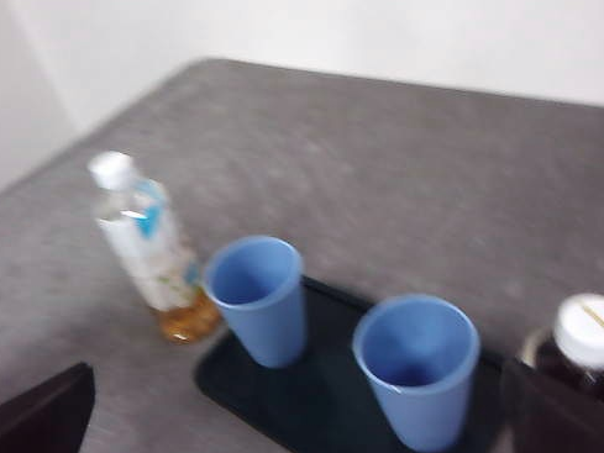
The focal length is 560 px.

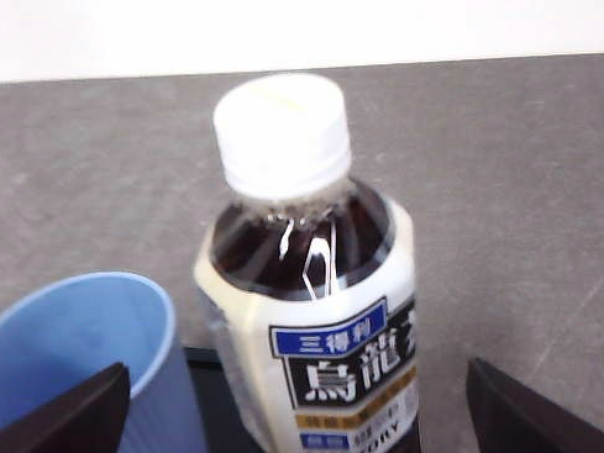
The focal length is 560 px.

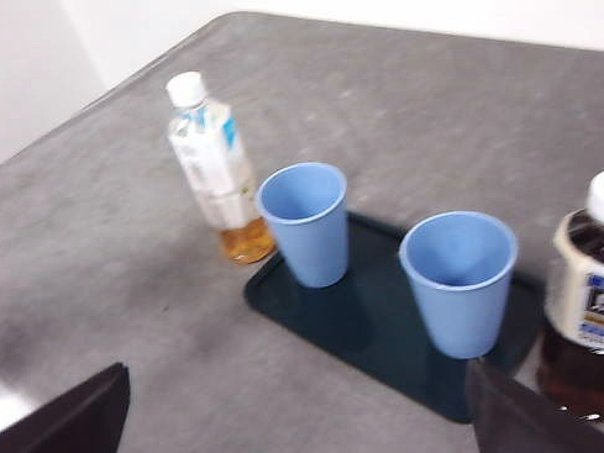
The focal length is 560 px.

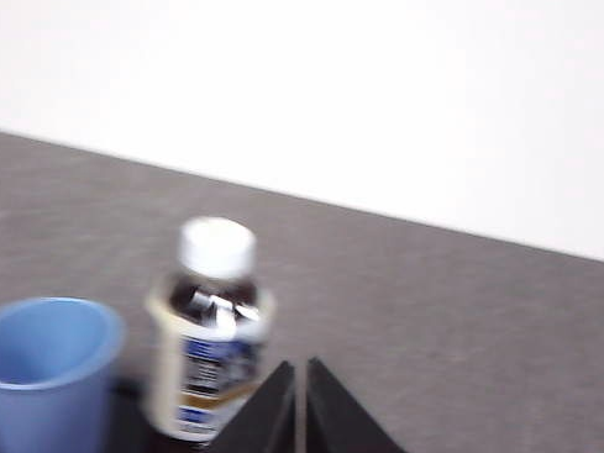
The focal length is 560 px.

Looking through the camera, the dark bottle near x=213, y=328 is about 26.3 cm away.
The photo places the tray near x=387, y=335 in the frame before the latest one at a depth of 50.3 cm.
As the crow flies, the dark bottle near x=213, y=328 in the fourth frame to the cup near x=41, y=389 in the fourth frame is 10.7 cm.
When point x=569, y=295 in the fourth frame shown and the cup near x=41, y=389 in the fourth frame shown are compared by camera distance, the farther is point x=569, y=295 in the fourth frame shown.
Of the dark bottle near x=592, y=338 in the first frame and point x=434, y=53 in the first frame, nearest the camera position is the dark bottle near x=592, y=338 in the first frame.
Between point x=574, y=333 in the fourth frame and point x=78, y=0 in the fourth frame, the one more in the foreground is point x=574, y=333 in the fourth frame.
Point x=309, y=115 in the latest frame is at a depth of 74.8 cm.
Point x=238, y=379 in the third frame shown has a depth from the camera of 50.7 cm.
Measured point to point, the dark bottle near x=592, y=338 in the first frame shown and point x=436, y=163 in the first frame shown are 45.2 cm apart.
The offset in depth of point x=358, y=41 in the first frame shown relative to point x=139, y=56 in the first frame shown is -34.2 cm.
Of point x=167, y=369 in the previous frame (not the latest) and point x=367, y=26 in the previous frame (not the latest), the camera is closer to point x=167, y=369 in the previous frame (not the latest).
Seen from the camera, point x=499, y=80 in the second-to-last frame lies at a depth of 75.6 cm.
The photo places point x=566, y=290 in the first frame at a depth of 51.9 cm.
